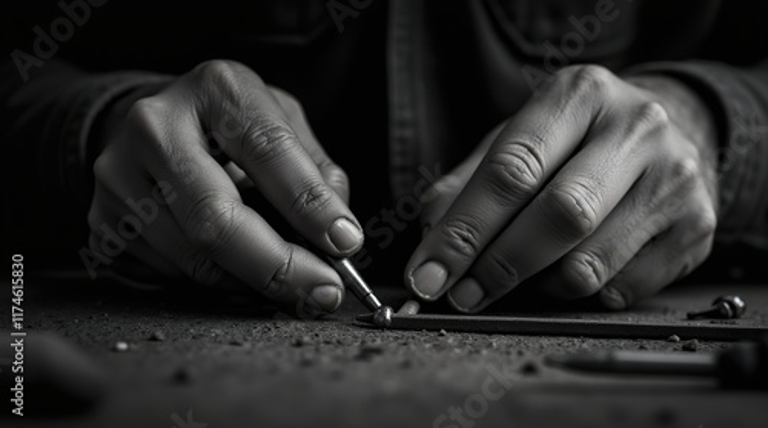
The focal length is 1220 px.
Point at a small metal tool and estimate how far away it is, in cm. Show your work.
Location: (361, 290)
Opposite edges: (331, 256), (389, 324)
Span in pixels = √((389 - 331)² + (324 - 256)²) = 89 px
Actual span ≈ 3.0 cm
Distance = focal length · actual span / span in pixels = 1220 · 3.0 / 89 = 41.1 cm
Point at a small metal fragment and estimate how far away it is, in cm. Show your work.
Location: (722, 309)
Opposite edges: (688, 316), (745, 304)
Span in pixels = √((745 - 688)² + (316 - 304)²) = 58 px
Actual span ≈ 2.0 cm
Distance = focal length · actual span / span in pixels = 1220 · 2.0 / 58 = 42.1 cm
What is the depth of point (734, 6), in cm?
59.2
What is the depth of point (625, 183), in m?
0.415
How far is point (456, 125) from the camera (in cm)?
55.0
